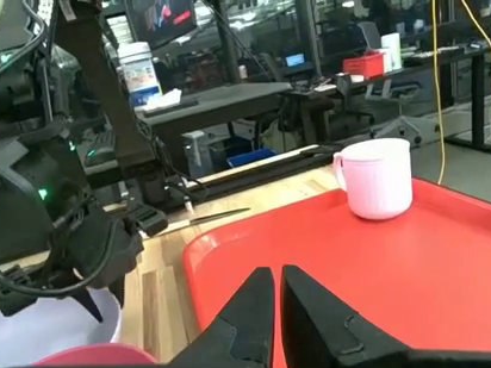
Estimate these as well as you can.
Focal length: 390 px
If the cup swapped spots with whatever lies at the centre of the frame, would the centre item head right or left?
Right

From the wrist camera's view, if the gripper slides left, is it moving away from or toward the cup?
Away from

